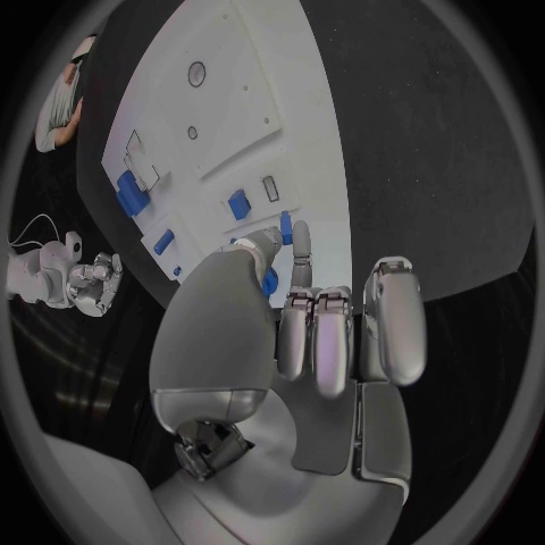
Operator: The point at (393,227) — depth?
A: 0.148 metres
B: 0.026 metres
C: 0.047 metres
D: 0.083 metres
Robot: A
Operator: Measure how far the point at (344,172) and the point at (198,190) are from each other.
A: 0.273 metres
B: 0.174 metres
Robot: B
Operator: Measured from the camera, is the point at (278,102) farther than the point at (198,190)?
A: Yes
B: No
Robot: B
